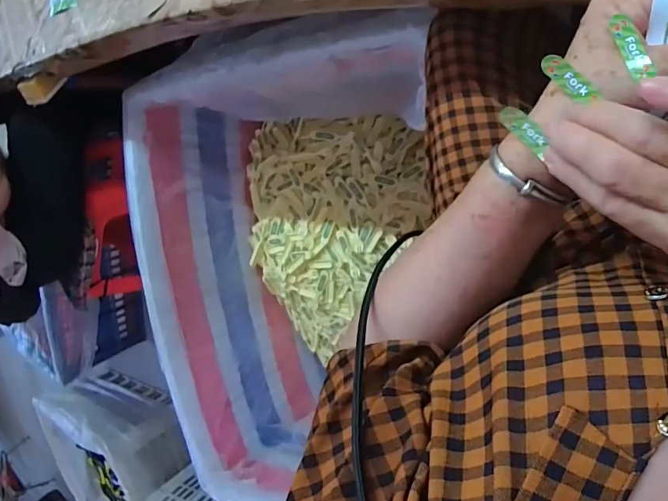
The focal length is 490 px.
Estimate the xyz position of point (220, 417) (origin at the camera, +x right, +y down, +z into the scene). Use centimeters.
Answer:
(-26.2, 34.8, 98.0)

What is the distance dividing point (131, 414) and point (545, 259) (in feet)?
4.91

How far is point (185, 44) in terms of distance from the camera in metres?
1.29

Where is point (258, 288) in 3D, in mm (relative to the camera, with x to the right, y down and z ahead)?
(-189, 93, 1177)

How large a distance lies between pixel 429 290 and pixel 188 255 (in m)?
0.78

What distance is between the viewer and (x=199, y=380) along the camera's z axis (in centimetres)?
94.4

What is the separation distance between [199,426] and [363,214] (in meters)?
0.58

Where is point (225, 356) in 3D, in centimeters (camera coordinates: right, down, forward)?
(-24.8, 22.9, 104.2)

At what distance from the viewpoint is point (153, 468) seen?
1.42 meters

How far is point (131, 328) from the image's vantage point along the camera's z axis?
164.1cm

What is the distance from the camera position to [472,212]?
275mm

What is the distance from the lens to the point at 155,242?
0.90m

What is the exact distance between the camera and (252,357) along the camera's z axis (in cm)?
112.2

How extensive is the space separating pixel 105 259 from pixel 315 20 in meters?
1.24

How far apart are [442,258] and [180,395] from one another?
79.0 centimetres

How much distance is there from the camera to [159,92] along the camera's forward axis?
0.82 m

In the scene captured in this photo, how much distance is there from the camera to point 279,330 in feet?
3.98
